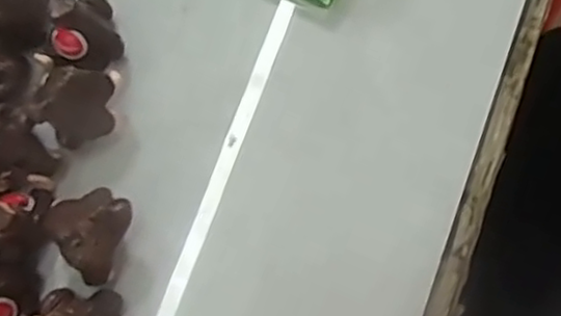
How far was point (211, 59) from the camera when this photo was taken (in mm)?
209

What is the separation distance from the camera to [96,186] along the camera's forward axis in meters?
0.20

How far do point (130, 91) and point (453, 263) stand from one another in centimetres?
10.4

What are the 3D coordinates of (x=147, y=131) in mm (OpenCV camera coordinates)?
(-39, -8, 201)

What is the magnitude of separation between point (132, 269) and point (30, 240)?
1.11 inches

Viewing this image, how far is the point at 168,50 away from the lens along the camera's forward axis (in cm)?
20.9

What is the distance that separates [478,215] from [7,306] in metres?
0.13

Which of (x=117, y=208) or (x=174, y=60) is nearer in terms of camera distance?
(x=117, y=208)

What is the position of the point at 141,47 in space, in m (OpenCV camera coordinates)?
(-0.042, -0.033, 0.209)

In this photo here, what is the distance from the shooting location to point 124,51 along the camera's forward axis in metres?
0.21

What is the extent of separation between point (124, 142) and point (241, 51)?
1.74 inches

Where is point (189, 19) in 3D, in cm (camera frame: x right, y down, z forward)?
(-2.7, -4.2, 21.1)

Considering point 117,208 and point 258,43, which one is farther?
point 258,43

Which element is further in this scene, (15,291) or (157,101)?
(157,101)

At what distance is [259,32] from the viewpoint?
0.692 feet

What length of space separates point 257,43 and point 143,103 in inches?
1.51

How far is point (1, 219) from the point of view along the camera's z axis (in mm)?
174

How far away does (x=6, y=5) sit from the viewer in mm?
194

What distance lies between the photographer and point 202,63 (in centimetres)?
20.8

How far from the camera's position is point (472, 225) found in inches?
7.80
